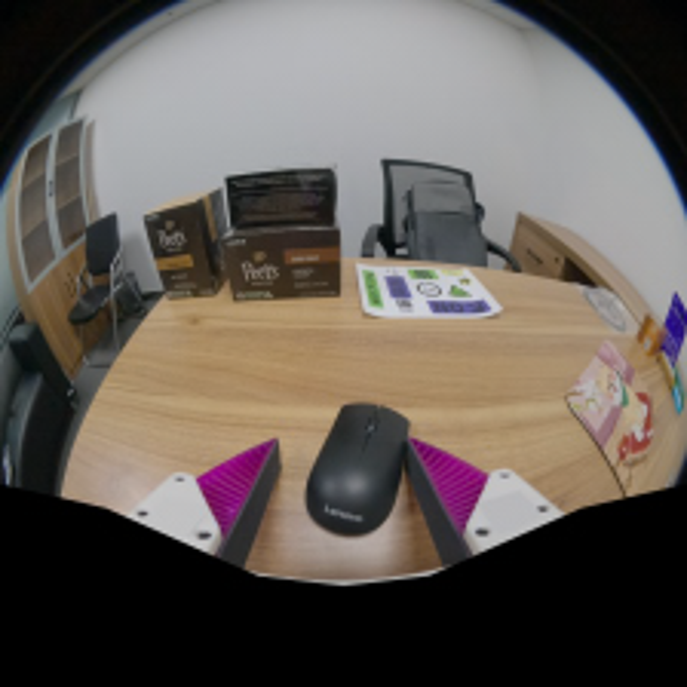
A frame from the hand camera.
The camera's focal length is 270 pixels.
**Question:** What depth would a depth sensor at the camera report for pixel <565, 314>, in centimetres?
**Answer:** 34.7 centimeters.

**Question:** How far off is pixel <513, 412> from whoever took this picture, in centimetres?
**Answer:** 21.7 centimeters.

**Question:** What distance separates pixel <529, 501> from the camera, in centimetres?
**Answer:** 6.9 centimeters.

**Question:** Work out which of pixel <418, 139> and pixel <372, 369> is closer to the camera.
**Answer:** Pixel <372, 369>.

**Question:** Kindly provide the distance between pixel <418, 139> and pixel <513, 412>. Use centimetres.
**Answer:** 145.8 centimeters.

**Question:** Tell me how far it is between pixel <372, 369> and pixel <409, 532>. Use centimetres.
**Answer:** 15.6 centimeters.

